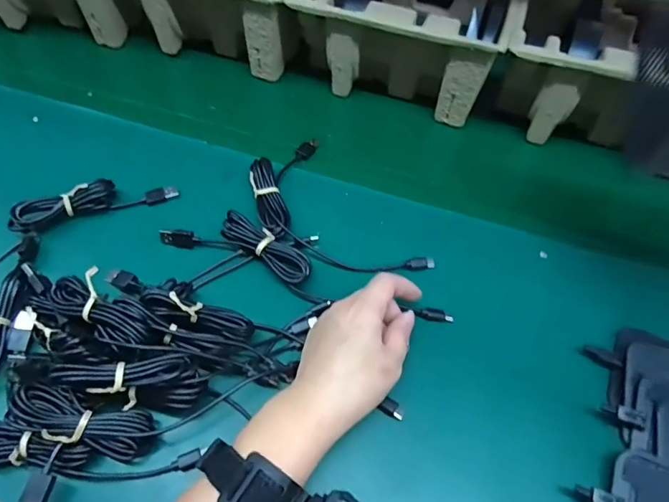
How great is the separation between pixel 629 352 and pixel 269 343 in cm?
27.8

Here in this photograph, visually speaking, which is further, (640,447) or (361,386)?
(640,447)

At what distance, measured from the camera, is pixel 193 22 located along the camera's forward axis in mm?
529

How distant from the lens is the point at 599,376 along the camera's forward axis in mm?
356

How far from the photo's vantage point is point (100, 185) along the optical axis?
409 mm

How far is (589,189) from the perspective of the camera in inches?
19.13

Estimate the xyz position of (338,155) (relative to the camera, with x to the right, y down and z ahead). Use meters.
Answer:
(0.004, -0.113, 0.531)

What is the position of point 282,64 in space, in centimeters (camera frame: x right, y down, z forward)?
(-6.4, -22.5, 54.1)

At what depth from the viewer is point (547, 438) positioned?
33.6 centimetres

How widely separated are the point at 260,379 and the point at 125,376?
0.091 m

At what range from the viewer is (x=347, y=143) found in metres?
0.533

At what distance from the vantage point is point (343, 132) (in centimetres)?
53.8

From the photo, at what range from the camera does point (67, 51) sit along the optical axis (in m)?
0.591

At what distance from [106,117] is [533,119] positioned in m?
0.465

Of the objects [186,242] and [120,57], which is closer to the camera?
[186,242]

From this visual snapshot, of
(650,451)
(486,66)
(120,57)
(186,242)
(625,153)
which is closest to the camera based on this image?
(650,451)

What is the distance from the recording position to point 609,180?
0.486 meters

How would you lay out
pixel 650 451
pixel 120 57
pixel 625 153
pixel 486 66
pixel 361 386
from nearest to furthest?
1. pixel 361 386
2. pixel 650 451
3. pixel 486 66
4. pixel 625 153
5. pixel 120 57

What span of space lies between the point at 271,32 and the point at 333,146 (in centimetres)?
14.1

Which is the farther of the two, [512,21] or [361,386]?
[512,21]

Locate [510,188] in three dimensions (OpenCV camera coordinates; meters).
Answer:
(0.190, -0.068, 0.495)

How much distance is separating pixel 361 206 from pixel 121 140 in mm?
278

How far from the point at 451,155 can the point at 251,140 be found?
24.9cm
